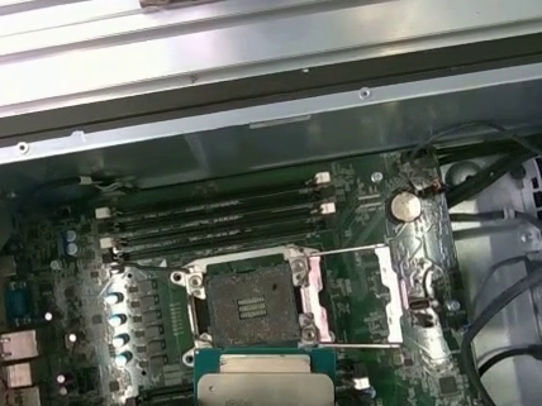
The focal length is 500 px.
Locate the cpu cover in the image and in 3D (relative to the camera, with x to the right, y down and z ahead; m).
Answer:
(355,291), at (0.057, 0.060, 0.342)

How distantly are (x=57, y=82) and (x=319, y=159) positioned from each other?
8.04 inches

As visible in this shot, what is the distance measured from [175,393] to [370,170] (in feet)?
0.66

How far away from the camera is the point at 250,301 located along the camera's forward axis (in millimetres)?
335

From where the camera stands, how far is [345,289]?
342 millimetres

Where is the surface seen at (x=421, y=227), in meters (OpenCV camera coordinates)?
(0.102, 0.017, 0.350)

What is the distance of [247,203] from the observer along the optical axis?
34.5 centimetres

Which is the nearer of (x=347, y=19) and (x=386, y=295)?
(x=386, y=295)

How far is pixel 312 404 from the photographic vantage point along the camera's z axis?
0.15 m

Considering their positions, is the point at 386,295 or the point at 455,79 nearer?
the point at 455,79

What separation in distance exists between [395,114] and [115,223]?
192mm

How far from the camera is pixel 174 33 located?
1.261 feet

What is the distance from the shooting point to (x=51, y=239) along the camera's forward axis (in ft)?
1.10

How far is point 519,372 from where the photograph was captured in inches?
13.92

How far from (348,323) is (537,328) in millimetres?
135

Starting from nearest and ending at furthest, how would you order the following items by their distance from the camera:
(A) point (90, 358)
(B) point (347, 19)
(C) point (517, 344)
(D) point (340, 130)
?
(D) point (340, 130) < (A) point (90, 358) < (C) point (517, 344) < (B) point (347, 19)

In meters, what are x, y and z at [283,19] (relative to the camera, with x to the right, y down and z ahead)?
(0.009, -0.139, 0.388)

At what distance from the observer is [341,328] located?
1.111 ft
